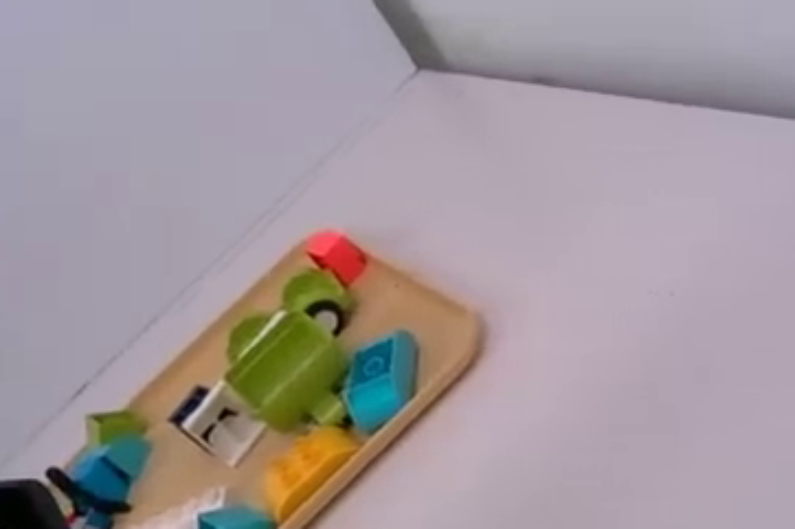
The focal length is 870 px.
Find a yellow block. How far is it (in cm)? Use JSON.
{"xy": [297, 475], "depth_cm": 46.9}
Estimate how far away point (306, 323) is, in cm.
50.8
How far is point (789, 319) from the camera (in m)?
0.38
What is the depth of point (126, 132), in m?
0.70
